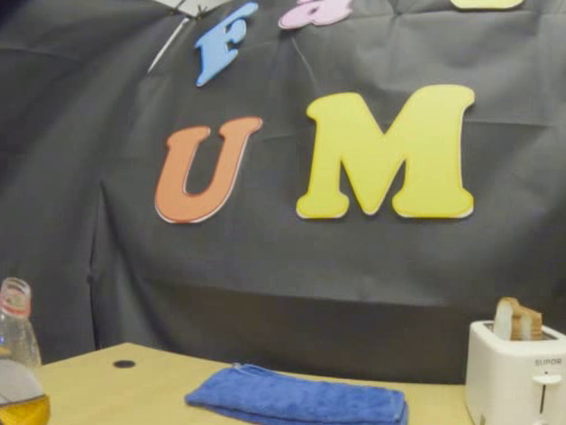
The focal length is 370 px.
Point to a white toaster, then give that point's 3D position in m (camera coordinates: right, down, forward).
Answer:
(523, 384), at (0.249, 0.214, 0.291)

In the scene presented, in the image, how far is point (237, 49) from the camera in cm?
109.7

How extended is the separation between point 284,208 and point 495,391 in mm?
565

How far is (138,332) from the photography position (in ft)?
3.114

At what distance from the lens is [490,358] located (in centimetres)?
33.9

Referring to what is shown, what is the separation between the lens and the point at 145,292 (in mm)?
944

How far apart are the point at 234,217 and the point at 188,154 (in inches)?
11.94

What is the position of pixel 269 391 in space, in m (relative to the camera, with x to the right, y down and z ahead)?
(-0.046, 0.323, 0.546)

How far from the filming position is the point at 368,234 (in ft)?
2.158

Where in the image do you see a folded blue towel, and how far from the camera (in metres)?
(299, 402), 0.493 metres

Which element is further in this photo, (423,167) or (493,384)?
(423,167)

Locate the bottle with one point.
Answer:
(14,348)

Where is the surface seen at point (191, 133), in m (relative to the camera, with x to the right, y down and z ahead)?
(-0.284, -0.257, 1.027)

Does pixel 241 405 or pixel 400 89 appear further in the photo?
pixel 400 89

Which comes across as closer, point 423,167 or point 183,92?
point 423,167

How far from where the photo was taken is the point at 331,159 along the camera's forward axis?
749mm

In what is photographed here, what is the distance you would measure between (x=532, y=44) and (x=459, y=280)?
0.613 m

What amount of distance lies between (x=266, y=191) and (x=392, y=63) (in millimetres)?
426

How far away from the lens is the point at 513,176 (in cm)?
53.3

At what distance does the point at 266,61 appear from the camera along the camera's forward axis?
991 millimetres
